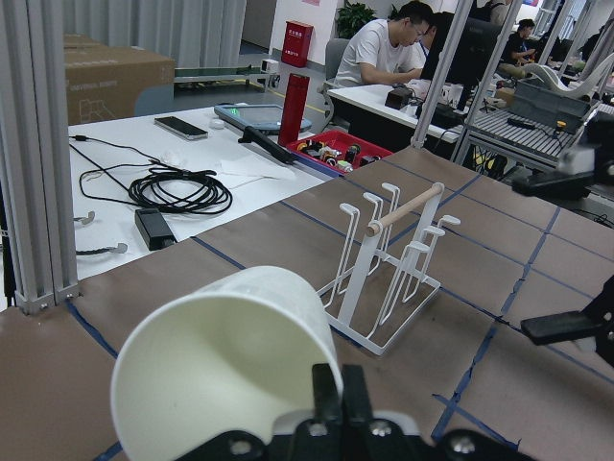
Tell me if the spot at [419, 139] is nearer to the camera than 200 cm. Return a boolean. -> true
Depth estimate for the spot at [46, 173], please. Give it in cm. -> 46.6
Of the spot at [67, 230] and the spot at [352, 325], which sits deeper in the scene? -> spot at [352, 325]
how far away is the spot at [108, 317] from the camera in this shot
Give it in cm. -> 56.3
